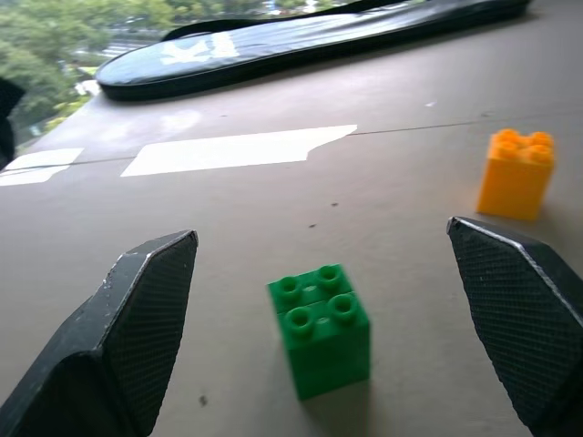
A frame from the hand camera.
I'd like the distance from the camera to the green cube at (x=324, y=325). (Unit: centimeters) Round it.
12 cm.

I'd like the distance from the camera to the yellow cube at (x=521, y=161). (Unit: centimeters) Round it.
19 cm.

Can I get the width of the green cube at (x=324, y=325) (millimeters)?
29 mm.

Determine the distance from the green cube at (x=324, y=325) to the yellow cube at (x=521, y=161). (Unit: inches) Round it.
6 in.

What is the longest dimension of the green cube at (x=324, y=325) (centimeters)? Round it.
5 cm.

